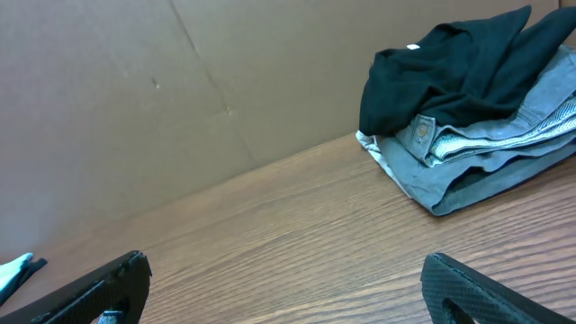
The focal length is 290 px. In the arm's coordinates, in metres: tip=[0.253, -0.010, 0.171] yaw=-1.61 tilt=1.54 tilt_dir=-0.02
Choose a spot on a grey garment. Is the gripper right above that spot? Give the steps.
Grey garment: at (543, 120)
Going straight down, the gripper lands: below the image
Offset right in the image ~ 0.241 m
Offset up in the image ~ 0.226 m
Image right, in the arm's axes = (cos(yaw), sin(yaw)) = (cos(-1.61), sin(-1.61)) = (-0.039, -0.999)
Image up, in the arm's axes = (-sin(yaw), cos(yaw)) = (0.999, -0.039)
Move = offset right * image right + offset up * image up = 0.241 * (-0.039, -0.999) + 0.226 * (0.999, -0.039) = (0.216, -0.250) m
New position = tip + move = (0.253, -0.010) + (0.216, -0.250) = (0.469, -0.260) m
Length of the move = sqrt(0.216**2 + (-0.250)**2) = 0.330 m
Lined up (within 0.02 m)? 0.330 >= 0.02, so no
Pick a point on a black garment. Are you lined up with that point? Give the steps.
Black garment: at (461, 80)
Going straight down, the gripper lands: below the image
Offset right in the image ~ 0.202 m
Offset up in the image ~ 0.303 m
Image right, in the arm's axes = (cos(yaw), sin(yaw)) = (cos(-1.61), sin(-1.61)) = (-0.039, -0.999)
Image up, in the arm's axes = (-sin(yaw), cos(yaw)) = (0.999, -0.039)
Move = offset right * image right + offset up * image up = 0.202 * (-0.039, -0.999) + 0.303 * (0.999, -0.039) = (0.295, -0.214) m
New position = tip + move = (0.253, -0.010) + (0.295, -0.214) = (0.548, -0.224) m
Length of the move = sqrt(0.295**2 + (-0.214)**2) = 0.364 m
Lined up (within 0.02 m)? 0.364 >= 0.02, so no
